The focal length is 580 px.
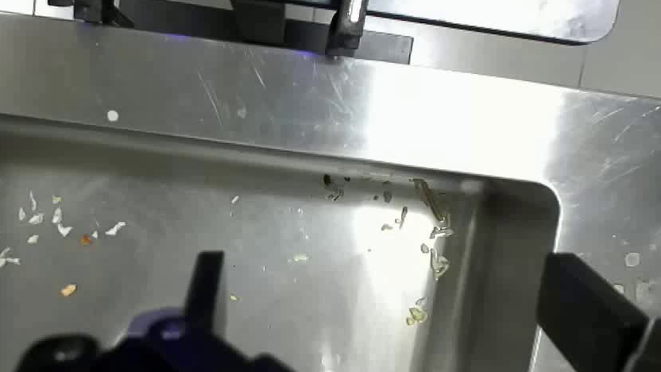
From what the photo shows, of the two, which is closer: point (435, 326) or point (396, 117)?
point (396, 117)

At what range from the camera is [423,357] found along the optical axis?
645 mm

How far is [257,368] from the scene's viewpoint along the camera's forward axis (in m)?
0.095

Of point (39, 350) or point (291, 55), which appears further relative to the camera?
point (291, 55)

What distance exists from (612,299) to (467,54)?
126.2cm

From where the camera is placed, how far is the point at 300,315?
624 millimetres

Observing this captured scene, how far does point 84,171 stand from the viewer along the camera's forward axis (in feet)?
1.914

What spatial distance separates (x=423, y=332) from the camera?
0.642 m

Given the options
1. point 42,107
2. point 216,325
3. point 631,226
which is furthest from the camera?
point 631,226

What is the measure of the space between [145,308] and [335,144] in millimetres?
269

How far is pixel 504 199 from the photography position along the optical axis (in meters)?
0.631

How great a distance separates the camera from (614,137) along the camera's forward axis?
1.961ft

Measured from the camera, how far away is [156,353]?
105 millimetres

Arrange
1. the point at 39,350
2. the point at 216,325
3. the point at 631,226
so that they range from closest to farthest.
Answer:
the point at 39,350
the point at 216,325
the point at 631,226

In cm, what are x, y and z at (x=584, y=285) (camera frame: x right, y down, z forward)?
(6.0, 2.4, 14.5)

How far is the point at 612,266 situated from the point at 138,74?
49.7 cm

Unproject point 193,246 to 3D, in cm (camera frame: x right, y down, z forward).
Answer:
(-14.5, 6.4, 60.4)

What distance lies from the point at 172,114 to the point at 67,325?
26.2 centimetres

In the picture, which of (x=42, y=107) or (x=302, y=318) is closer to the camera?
(x=42, y=107)

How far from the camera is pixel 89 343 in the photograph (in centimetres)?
10.6

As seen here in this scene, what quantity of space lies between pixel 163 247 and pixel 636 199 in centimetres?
47.8

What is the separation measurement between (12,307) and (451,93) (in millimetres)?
502

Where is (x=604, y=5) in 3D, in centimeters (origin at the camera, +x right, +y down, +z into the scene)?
(24.0, -16.0, 55.2)
